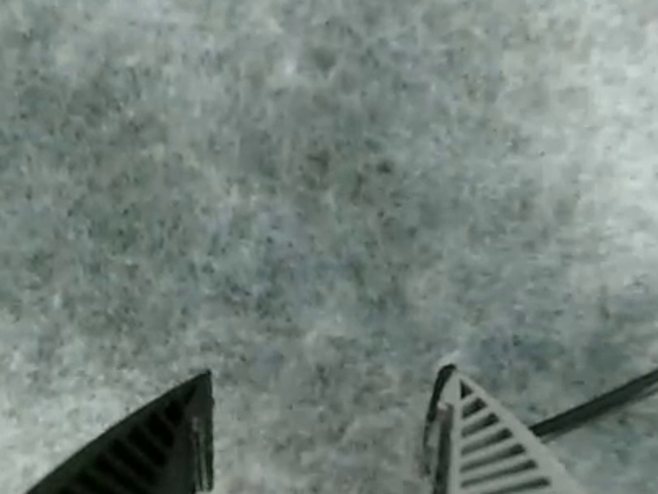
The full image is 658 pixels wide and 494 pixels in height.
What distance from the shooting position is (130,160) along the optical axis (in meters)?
0.12

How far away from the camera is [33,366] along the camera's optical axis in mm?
127

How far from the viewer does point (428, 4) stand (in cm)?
12.4

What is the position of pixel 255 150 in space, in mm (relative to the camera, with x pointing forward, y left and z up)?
(125, 12, 16)

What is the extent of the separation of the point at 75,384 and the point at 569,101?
0.10m

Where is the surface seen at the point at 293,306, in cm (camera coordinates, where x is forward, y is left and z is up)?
(13.0, 0.6, -1.1)

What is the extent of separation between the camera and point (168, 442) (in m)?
0.11

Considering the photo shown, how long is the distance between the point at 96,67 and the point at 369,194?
50 millimetres

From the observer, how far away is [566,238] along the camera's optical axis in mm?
132

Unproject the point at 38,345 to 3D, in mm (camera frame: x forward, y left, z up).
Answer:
(127, 52, -18)

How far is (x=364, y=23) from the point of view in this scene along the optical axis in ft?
0.40

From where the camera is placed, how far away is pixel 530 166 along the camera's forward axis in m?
0.13

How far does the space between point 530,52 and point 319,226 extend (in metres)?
0.04

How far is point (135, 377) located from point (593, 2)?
0.10m

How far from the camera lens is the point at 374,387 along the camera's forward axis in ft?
0.44

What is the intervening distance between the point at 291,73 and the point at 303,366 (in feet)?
0.17

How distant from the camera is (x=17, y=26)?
11.8 cm

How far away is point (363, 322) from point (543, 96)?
0.05 meters
